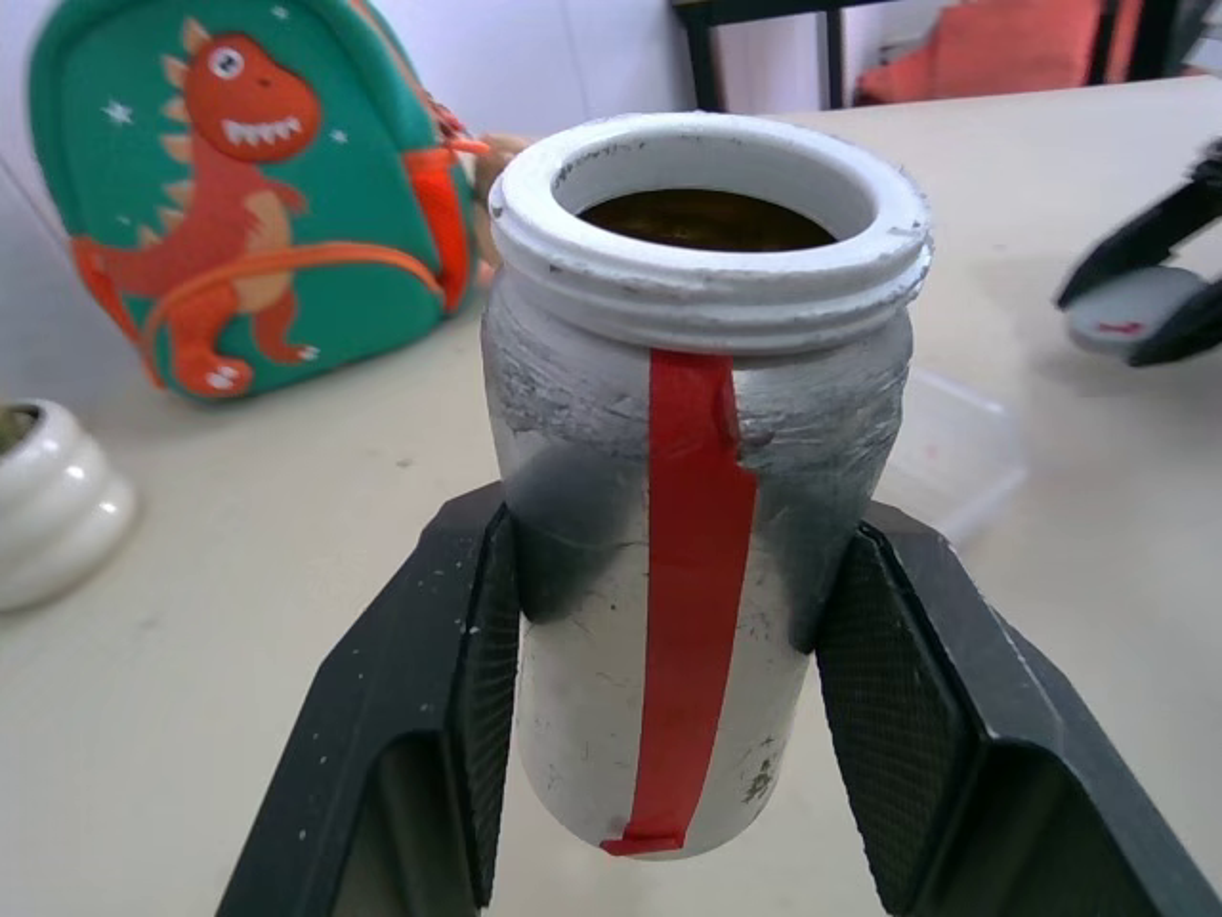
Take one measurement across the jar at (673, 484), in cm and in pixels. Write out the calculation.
True size ≈ 3.7 cm
Edge pixels: (503, 474), (869, 497)
Size in the image = sqrt((869 - 503)^2 + (497 - 474)^2) = 367 px
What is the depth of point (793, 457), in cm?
6.6
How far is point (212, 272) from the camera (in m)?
0.484
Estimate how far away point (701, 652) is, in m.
0.080
